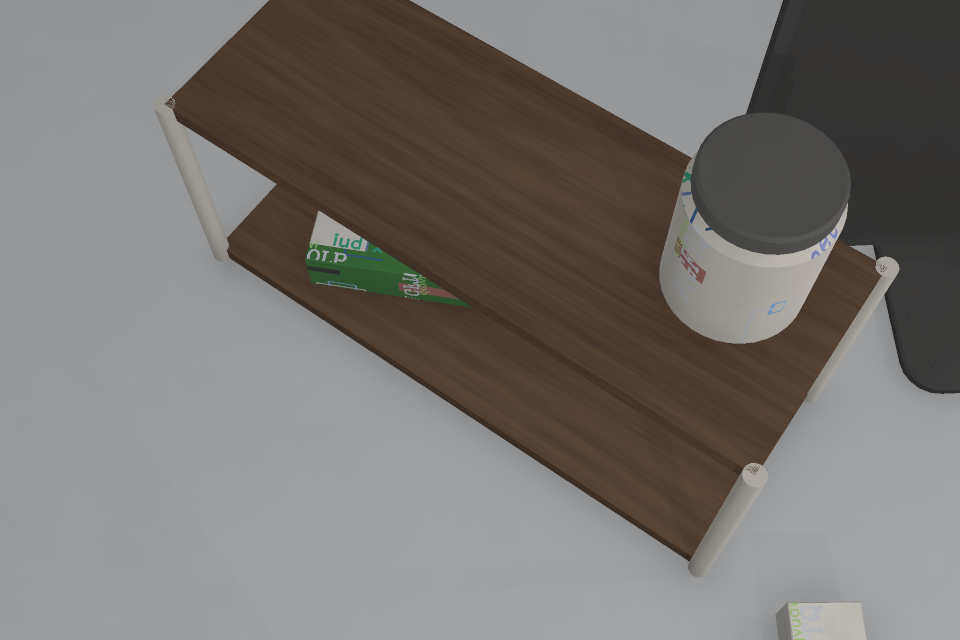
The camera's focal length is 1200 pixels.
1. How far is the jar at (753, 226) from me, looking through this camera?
0.581 metres.
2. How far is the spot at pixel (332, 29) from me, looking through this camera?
0.781 metres.
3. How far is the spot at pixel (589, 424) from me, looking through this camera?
0.848 metres.
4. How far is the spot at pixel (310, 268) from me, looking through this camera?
0.877 metres.
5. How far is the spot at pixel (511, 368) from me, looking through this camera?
0.868 metres.
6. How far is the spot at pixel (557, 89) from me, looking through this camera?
0.759 metres.
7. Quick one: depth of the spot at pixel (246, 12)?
1.031 metres.
